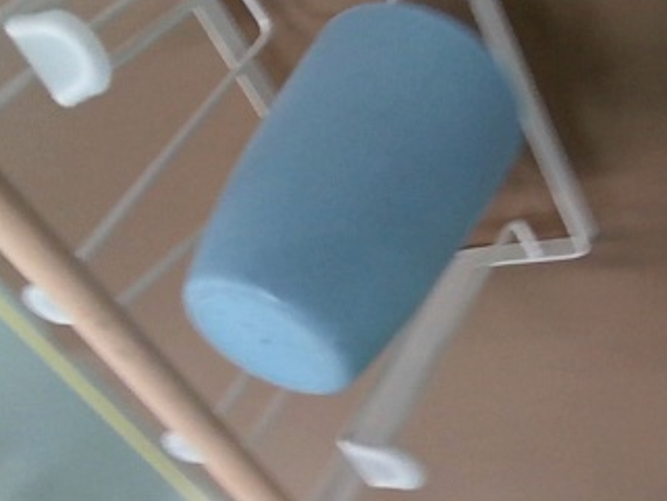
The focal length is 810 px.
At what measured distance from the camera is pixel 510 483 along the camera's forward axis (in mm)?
524

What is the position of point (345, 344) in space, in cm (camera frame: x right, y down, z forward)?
(0.4, 2.5, 21.3)

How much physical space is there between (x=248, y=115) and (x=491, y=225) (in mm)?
128

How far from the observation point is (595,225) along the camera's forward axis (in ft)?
1.106

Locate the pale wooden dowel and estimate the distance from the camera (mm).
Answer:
(32, 244), 223 mm

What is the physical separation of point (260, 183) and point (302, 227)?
21mm

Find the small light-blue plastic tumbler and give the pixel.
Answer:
(352,198)

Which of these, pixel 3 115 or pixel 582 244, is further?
pixel 3 115

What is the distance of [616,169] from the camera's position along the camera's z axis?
0.312 m

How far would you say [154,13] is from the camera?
1.252 feet

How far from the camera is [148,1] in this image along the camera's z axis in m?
0.378

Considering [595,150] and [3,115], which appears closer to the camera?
[595,150]

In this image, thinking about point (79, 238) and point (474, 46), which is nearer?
point (474, 46)

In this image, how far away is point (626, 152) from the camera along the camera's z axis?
0.998ft

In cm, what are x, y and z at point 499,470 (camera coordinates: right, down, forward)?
(11.1, 14.7, 52.0)

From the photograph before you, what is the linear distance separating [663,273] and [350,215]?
0.601 ft

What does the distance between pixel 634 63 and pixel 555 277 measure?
12.2 centimetres

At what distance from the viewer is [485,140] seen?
0.243m

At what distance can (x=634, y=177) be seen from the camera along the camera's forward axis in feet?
1.019
